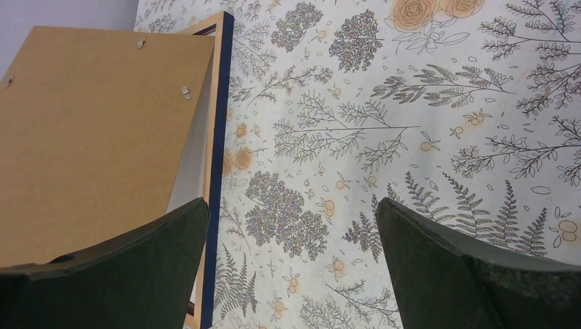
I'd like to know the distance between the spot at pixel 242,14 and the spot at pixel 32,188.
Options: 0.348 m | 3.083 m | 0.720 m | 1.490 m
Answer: 0.348 m
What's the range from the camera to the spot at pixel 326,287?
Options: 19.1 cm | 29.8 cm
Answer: 29.8 cm
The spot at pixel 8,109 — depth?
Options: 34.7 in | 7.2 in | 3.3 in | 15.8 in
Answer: 15.8 in
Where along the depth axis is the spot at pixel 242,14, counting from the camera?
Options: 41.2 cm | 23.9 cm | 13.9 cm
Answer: 41.2 cm
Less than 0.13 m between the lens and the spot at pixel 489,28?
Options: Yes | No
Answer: No
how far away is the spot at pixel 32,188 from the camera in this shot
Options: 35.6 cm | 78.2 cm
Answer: 35.6 cm
